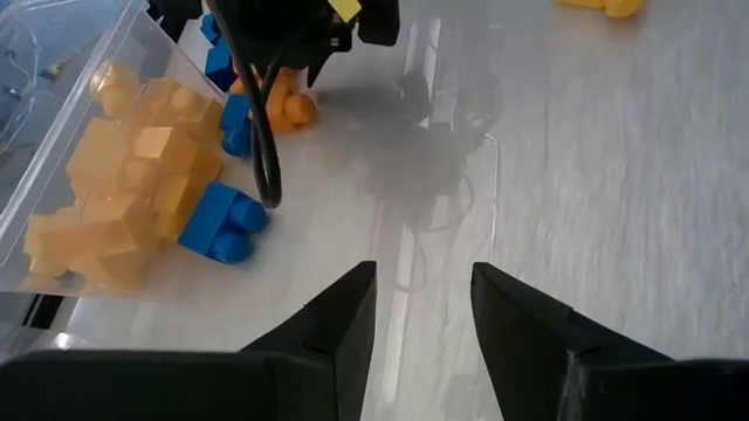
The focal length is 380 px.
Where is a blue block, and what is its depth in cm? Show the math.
Location: (229, 216)
Opposite edges: (209, 256), (243, 194)
Size in the image = sqrt((243 - 209)^2 + (256 - 194)^2) = 71 px
True size: about 5.9 cm
Distance = focal length * true size / size in the image = 380 * 5.9 / 71 = 31.6 cm
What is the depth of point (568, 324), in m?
0.067
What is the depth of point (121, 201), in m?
0.303
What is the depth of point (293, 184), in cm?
35.1
